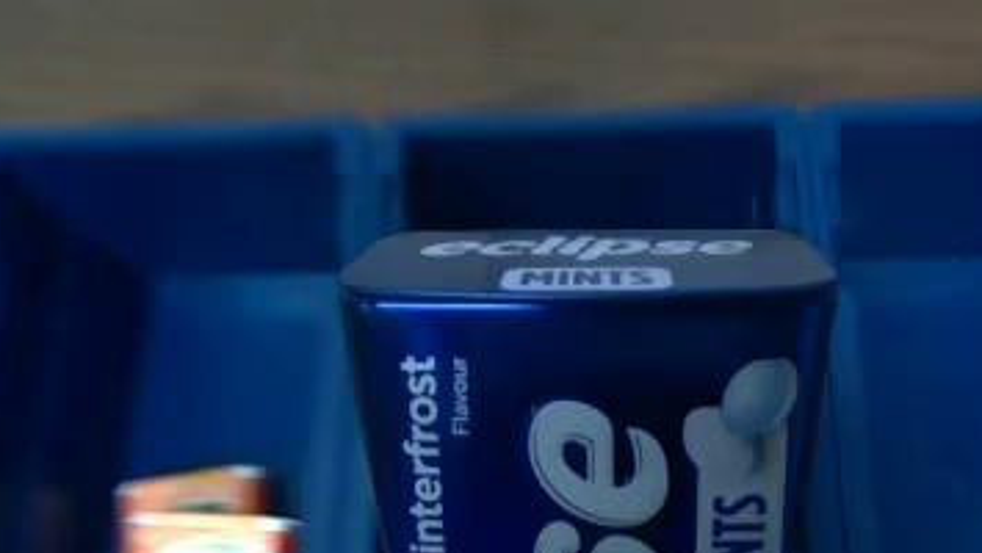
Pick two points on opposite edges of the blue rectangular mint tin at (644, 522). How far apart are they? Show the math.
Real size: about 3.1 cm
Edge pixels: (379, 525), (794, 521)
Apparent size = sqrt((794 - 379)^2 + (525 - 521)^2) = 415 px
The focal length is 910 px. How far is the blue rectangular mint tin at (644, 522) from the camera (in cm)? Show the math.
Distance from the camera = focal length * real size / apparent size = 910 * 3.1 / 415 = 6.8 cm
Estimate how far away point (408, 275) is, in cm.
6.6
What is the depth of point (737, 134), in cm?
21.4
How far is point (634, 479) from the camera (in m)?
0.07
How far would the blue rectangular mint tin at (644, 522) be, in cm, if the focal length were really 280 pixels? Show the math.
Distance from the camera = focal length * real size / apparent size = 280 * 3.1 / 415 = 2.1 cm
